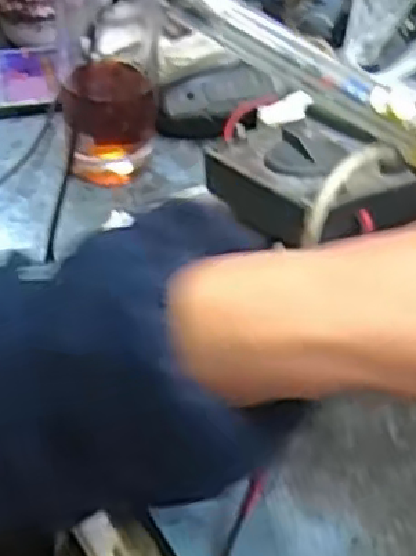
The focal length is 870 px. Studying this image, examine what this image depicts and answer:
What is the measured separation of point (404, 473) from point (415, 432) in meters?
0.026

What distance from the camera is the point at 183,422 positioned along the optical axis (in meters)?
0.300

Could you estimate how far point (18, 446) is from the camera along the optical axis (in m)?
0.307

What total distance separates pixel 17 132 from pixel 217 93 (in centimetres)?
14.3

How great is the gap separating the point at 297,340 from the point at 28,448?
0.329 feet

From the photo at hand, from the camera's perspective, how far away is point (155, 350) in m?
0.292

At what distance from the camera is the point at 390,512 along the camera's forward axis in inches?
16.26

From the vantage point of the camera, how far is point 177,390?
0.962 ft

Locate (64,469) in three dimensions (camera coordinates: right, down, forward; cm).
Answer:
(-5.1, 6.6, 31.6)

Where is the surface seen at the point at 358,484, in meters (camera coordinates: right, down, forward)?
(0.070, 0.095, 0.422)

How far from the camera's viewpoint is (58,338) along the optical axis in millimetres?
305

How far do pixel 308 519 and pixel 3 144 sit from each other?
324 mm

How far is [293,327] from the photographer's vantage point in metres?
0.286

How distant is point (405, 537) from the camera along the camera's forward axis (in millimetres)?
405

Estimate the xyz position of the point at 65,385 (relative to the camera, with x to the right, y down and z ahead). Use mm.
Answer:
(-48, 36, 301)

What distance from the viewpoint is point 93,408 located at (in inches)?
11.78

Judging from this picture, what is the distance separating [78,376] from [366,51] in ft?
1.136
